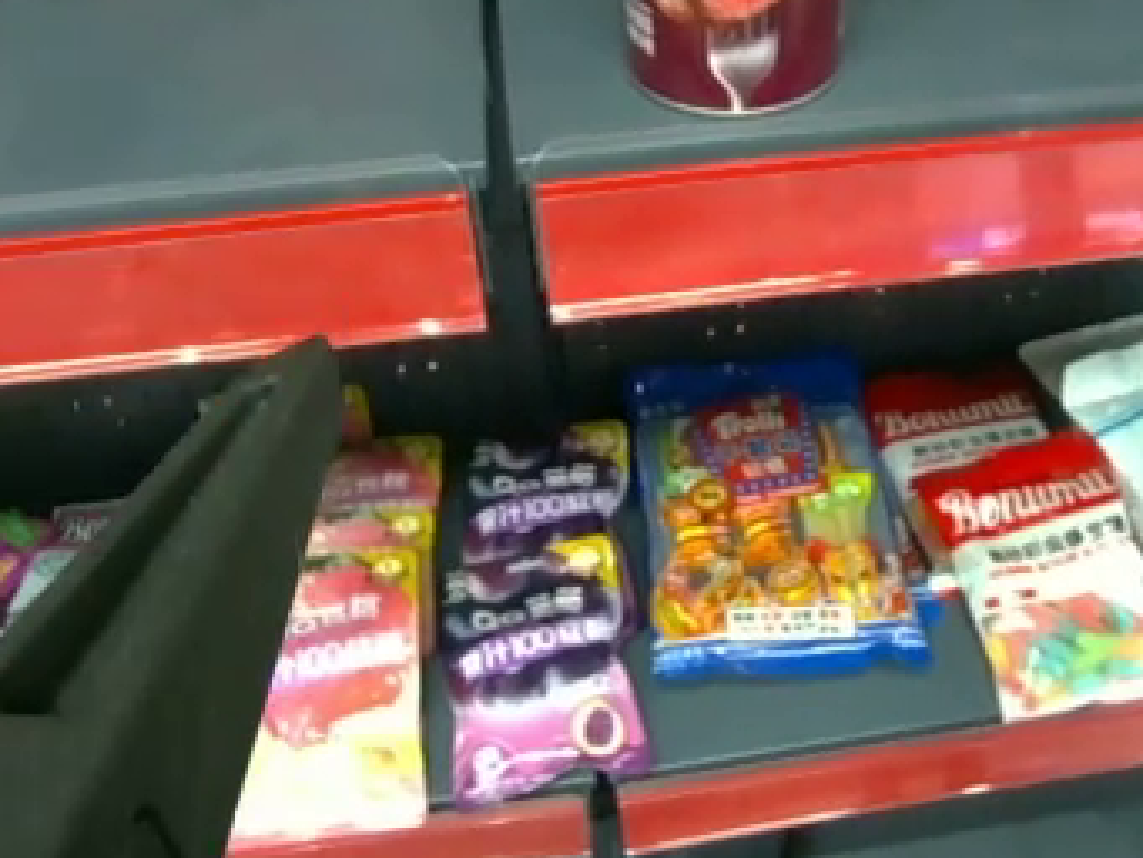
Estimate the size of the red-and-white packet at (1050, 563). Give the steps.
True size ≈ 16.3 cm
Edge pixels: (1007, 451), (1104, 701)
Apparent size = sqrt((1104 - 1007)^2 + (701 - 451)^2) = 268 px
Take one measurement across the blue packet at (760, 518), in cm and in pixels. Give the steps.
True size ≈ 15.7 cm
Edge pixels: (647, 530), (891, 506)
Apparent size = sqrt((891 - 647)^2 + (530 - 506)^2) = 245 px
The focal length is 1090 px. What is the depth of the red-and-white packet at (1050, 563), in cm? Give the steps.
Depth = focal length * true size / apparent size = 1090 * 16.3 / 268 = 66.3 cm
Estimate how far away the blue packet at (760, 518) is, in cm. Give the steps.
Depth = focal length * true size / apparent size = 1090 * 15.7 / 245 = 69.8 cm
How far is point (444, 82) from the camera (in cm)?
33.3
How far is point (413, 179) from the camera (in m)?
0.299
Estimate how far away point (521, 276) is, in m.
0.327
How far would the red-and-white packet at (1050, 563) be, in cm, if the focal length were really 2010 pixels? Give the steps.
Depth = focal length * true size / apparent size = 2010 * 16.3 / 268 = 122.2 cm
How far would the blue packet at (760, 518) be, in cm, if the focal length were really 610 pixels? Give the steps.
Depth = focal length * true size / apparent size = 610 * 15.7 / 245 = 39.1 cm
